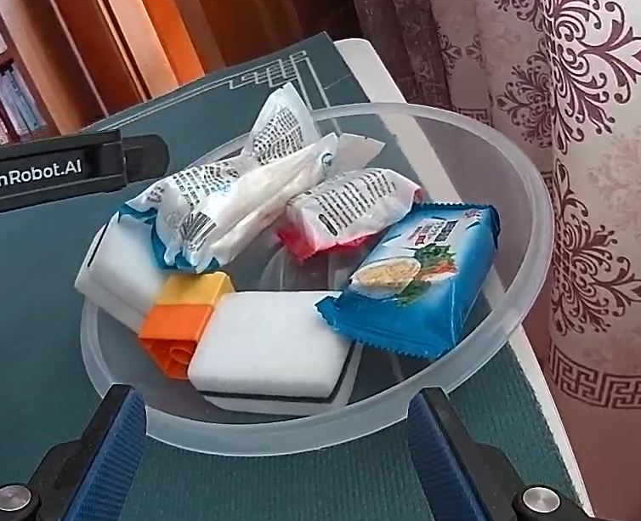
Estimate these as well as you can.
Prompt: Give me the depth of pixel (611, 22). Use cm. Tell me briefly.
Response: Relative to the camera, pixel (611, 22) sits at a depth of 21.0 centimetres.

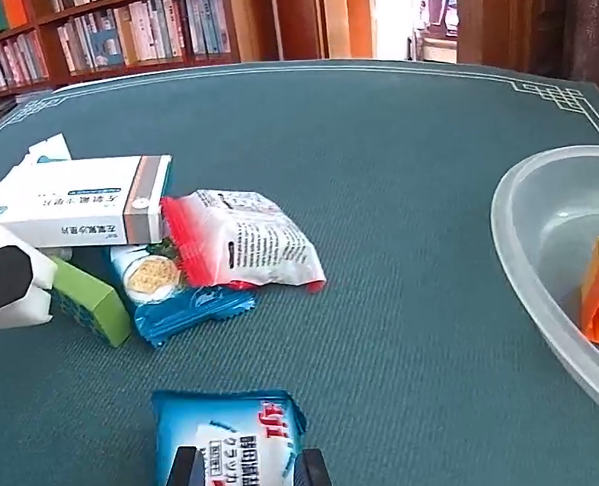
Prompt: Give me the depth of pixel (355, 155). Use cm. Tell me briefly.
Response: Relative to the camera, pixel (355, 155) sits at a depth of 33.0 centimetres.

